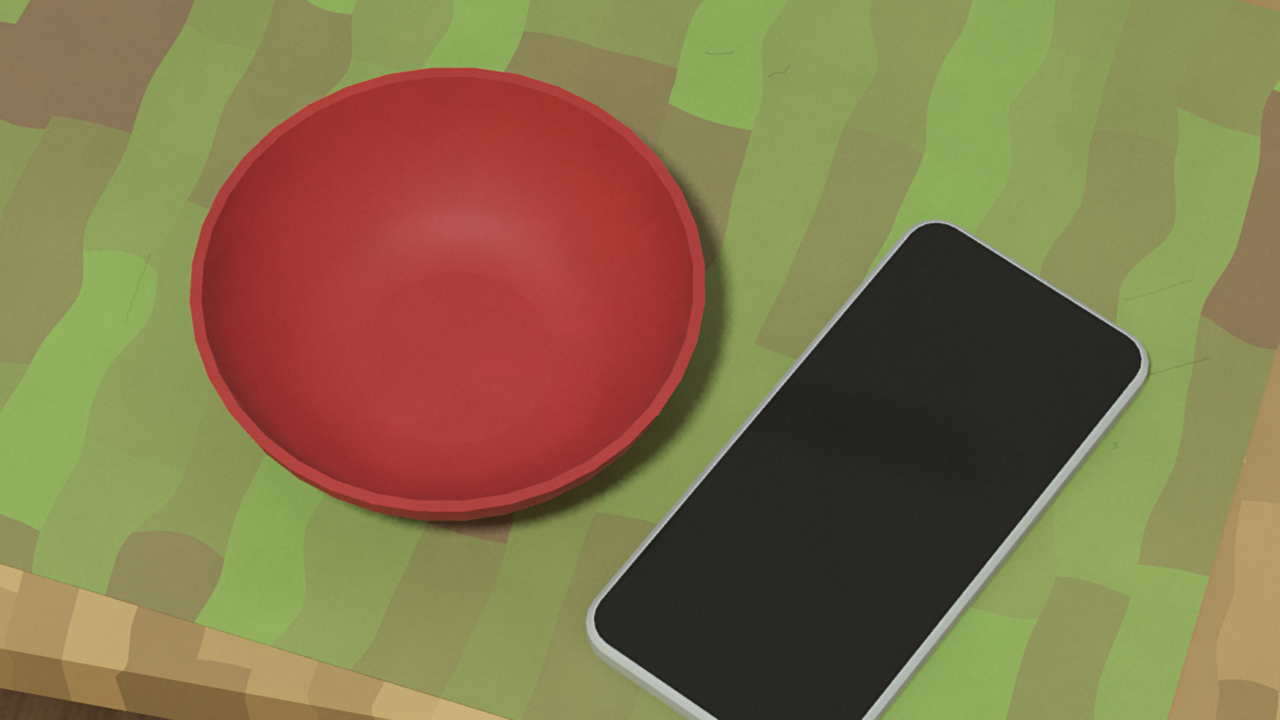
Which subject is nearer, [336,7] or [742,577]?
[742,577]

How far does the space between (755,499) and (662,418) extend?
38 millimetres

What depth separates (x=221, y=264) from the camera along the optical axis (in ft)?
3.57

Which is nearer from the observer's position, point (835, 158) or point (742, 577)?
point (742, 577)

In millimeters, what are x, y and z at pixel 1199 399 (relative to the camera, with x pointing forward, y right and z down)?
(1107, 148, 10)

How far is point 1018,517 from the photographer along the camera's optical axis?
1.08 metres

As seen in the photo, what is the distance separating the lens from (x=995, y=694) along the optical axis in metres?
1.06

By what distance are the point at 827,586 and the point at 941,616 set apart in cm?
3.0

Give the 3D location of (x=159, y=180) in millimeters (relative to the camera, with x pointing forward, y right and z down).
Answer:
(1141, -131, -49)

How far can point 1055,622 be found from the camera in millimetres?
1075

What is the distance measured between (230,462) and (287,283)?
0.05m

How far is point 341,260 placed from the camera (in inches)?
44.03

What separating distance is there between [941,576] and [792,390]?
6.6 cm

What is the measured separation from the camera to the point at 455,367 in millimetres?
1107

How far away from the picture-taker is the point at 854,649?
1.06 metres

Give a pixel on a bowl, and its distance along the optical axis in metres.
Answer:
(447,292), 1.119 metres

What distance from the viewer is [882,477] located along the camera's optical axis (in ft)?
3.56
